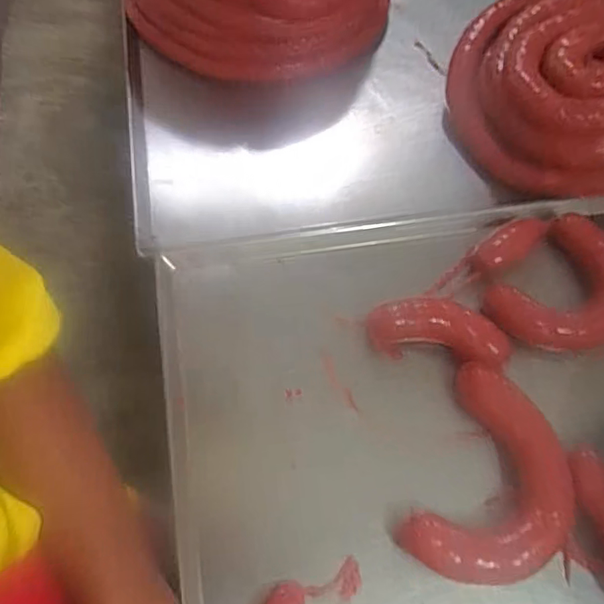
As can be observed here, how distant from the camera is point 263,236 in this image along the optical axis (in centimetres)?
53.3

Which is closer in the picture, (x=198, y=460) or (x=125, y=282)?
(x=198, y=460)

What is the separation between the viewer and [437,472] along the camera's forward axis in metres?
0.436

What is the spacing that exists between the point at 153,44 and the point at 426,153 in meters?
0.388

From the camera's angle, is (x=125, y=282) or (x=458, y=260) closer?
(x=458, y=260)

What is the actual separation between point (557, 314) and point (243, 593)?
377mm

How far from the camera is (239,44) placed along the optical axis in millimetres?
621

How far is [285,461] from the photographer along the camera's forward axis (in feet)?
1.482

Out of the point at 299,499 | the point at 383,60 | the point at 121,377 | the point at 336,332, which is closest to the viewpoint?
the point at 299,499

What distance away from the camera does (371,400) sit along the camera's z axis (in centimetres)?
46.9

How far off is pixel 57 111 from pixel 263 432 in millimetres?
1649

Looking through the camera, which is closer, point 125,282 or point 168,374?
point 168,374

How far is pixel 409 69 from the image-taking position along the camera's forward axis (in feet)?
2.219

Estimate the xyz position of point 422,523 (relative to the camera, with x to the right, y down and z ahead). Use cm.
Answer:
(9.7, 17.8, 39.9)

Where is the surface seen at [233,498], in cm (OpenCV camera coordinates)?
(-6.0, 17.3, 43.7)

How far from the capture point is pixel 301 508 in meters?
0.433

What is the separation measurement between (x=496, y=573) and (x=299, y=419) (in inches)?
7.87

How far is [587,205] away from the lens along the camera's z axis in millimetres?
558

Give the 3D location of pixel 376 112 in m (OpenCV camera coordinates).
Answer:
(0.095, -0.243, 0.638)

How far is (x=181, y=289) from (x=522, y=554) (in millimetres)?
381

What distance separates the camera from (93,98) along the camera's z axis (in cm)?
170.8

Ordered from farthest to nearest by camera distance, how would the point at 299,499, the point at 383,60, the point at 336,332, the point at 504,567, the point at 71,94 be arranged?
the point at 71,94, the point at 383,60, the point at 336,332, the point at 299,499, the point at 504,567

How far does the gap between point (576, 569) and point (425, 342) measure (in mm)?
222
